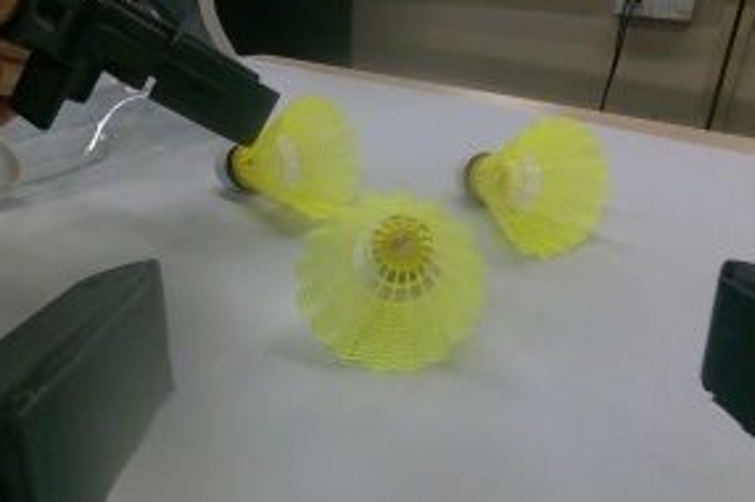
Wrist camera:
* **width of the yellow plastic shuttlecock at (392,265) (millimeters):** 62
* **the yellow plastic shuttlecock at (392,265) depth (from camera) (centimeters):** 24.5
